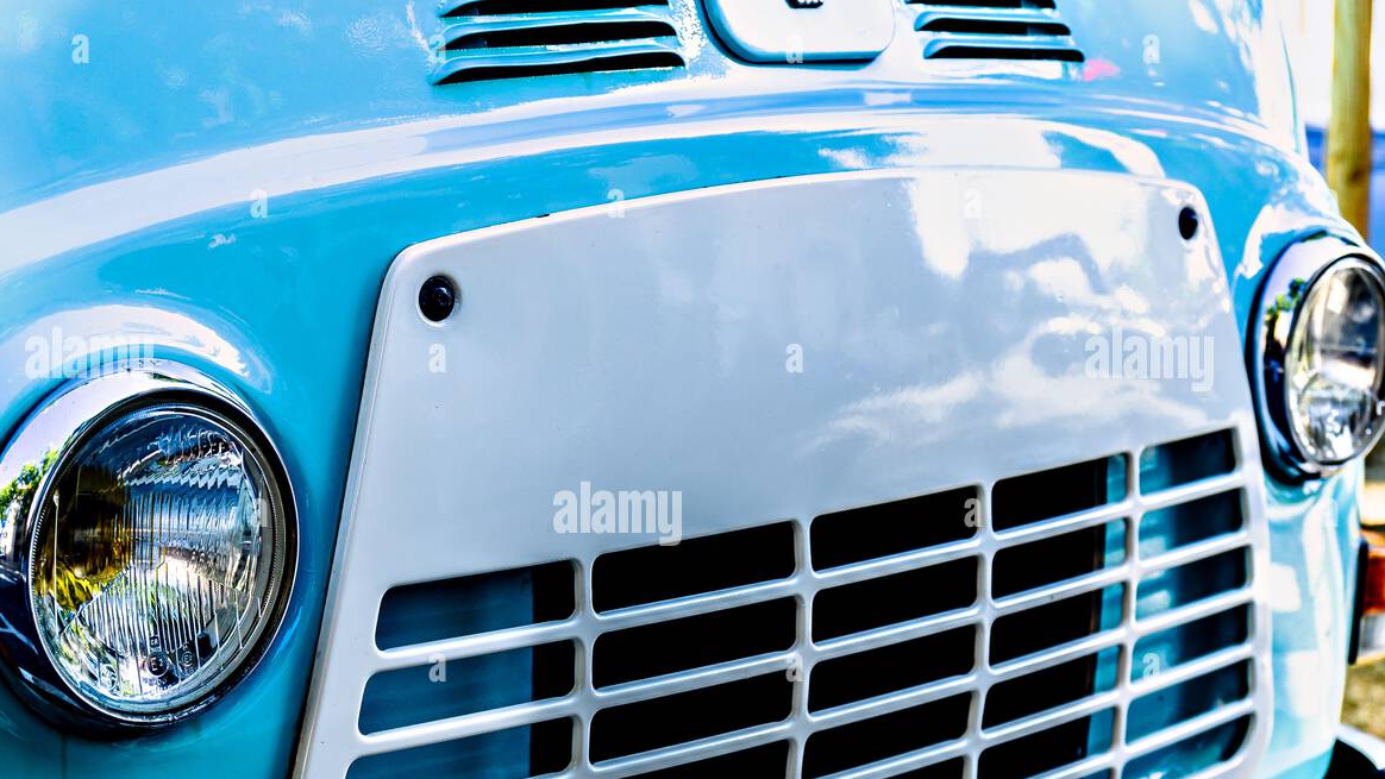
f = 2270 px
What depth does the camera see the chrome headlight bezel near column 24, row 516 at? Report lengths in m.
1.09 metres.

What's the camera depth reading for the white grille? Report lengths in m.
1.30 metres.

Camera-to-spot at column 1318, row 667 range? Report lengths in m.
1.67 metres.

Estimate how far from the lens the headlight lens near column 137, row 551 is. Report lengths in m.
1.14 metres.

What depth does the camera see the spot at column 1004, row 184 at? Report lengths in m.
1.38 metres.

